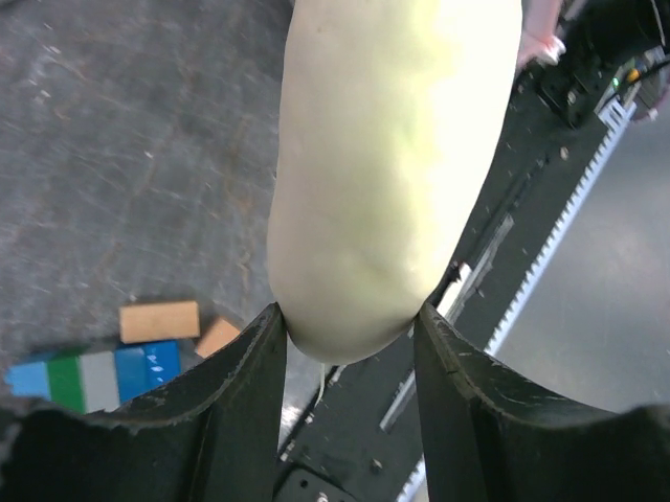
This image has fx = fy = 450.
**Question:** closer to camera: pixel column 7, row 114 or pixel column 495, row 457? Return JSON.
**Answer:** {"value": "pixel column 495, row 457"}

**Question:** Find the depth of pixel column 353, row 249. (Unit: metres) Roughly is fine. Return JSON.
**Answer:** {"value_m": 0.11}

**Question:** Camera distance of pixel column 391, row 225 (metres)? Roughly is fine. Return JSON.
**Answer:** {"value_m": 0.11}

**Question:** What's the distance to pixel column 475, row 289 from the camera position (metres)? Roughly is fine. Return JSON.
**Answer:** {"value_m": 0.42}

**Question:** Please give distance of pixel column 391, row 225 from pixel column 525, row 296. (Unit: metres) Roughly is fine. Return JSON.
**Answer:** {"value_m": 0.37}

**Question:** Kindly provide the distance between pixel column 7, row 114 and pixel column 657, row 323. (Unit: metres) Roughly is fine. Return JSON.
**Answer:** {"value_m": 0.63}

